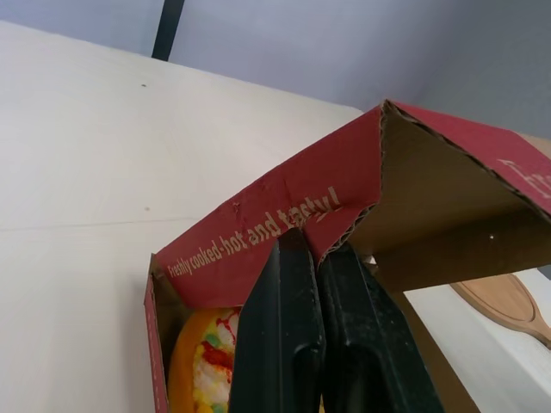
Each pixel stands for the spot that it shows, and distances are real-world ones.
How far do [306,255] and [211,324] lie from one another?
0.138 meters

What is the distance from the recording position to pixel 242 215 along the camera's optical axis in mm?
122

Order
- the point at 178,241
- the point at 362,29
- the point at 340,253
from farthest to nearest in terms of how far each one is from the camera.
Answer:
the point at 362,29 > the point at 178,241 > the point at 340,253

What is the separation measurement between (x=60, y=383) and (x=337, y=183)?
198 millimetres

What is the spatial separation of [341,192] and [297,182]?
1.7cm

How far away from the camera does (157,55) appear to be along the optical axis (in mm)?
746

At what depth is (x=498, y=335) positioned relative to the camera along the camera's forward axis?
1.386 ft

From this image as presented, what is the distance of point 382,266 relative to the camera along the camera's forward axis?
25.9 cm

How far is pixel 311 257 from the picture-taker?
7.6 cm

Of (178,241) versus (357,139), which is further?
(178,241)

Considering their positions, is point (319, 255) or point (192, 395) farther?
point (192, 395)

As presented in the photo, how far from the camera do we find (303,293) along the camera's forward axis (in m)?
0.065

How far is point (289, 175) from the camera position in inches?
3.95

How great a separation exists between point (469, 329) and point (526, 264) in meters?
0.259

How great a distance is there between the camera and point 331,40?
0.885 meters

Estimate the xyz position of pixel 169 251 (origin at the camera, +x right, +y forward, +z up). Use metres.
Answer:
(-0.060, 0.189, -0.025)

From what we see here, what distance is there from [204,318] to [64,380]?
0.084m

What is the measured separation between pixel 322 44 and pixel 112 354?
34.73 inches

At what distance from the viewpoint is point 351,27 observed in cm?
88.2

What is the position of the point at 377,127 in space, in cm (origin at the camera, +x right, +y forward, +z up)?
(2.1, 7.2, 1.7)

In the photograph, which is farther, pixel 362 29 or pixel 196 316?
pixel 362 29

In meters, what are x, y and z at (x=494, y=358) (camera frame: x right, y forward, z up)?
(0.250, 0.383, -0.173)

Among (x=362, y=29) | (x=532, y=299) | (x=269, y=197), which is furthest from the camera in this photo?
(x=362, y=29)
